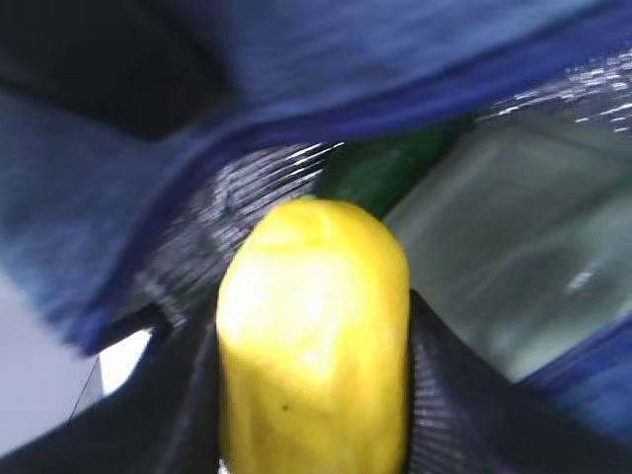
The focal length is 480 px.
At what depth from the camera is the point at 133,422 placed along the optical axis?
0.218ft

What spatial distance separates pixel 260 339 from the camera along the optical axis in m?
0.088

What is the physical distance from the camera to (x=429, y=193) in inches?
8.94

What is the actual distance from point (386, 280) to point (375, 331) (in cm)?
1.1

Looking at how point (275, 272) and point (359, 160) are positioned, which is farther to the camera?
point (359, 160)

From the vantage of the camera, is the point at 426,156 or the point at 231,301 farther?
the point at 426,156

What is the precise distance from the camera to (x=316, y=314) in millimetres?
87

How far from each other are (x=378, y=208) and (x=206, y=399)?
142 millimetres

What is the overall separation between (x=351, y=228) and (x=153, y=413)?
4.8cm

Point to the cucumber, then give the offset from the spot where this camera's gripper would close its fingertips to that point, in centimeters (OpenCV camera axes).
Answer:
(380, 168), offset (2.8, -4.7, 8.6)

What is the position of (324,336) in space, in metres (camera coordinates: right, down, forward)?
(0.001, 0.021, 0.086)

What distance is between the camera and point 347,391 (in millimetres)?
84

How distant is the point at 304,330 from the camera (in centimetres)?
8.6

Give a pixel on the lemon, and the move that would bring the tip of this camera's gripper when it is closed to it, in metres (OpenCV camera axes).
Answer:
(314, 337), offset (0.000, -0.005, -0.035)

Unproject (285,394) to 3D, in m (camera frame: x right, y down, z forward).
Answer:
(-0.006, 0.030, 0.085)

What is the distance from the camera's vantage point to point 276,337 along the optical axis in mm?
87

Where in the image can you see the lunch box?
[504,238]

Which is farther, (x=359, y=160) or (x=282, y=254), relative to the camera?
(x=359, y=160)

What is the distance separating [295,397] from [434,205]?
0.158 meters

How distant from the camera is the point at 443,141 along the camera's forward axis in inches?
8.64
